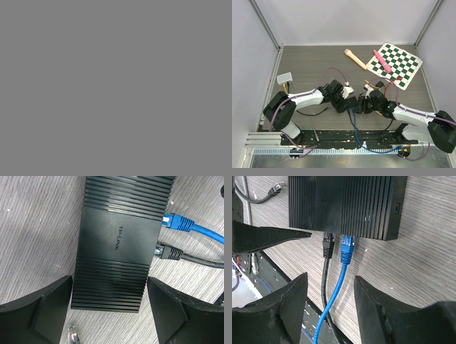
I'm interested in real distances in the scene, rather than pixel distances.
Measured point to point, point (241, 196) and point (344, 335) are 345 mm apart.
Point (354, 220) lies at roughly 148 mm from the camera.
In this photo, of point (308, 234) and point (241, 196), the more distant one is point (241, 196).
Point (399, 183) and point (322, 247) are 124 mm apart.
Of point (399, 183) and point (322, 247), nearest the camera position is point (399, 183).
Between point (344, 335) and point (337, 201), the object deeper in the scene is point (344, 335).
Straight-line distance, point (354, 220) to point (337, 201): 27 mm.
